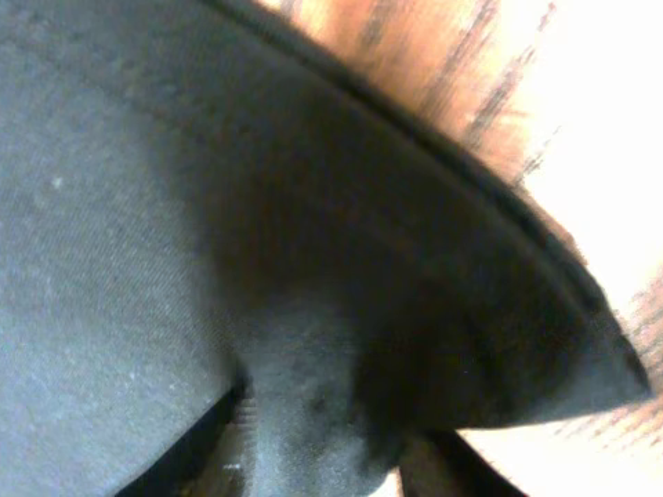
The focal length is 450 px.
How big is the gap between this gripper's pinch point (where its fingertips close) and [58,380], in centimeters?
6.5

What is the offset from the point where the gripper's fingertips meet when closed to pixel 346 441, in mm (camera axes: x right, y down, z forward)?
(6, 8, 5)

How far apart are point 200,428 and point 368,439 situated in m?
0.043

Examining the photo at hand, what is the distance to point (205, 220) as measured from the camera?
0.075 meters

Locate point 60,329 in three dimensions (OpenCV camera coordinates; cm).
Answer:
(-6.0, 1.8, 9.6)

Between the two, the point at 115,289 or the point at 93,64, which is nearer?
the point at 93,64

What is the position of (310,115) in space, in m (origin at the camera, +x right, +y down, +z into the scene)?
(-0.003, -0.019, 0.063)

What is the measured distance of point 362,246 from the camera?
74 mm

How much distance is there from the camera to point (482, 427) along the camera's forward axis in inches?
3.70

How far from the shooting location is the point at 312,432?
0.325 ft

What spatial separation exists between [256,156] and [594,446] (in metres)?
0.097

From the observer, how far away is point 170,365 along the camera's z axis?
0.315ft

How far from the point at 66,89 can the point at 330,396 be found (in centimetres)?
7.3

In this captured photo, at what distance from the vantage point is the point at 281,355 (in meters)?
0.089

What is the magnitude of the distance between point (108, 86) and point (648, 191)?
81 millimetres

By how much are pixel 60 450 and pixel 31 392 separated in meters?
0.026

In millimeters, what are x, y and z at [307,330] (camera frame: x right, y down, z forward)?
(-5, 16, 85)

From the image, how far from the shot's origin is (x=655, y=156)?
63 mm

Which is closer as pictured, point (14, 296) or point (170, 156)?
point (170, 156)

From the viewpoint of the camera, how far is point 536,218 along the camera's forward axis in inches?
2.71

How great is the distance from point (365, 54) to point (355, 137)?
0.036ft

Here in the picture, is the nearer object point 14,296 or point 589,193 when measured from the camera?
point 589,193

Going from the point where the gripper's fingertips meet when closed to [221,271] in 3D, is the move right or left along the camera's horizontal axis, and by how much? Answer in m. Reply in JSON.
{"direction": "left", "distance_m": 0.017}

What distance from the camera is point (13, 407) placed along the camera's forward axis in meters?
0.117
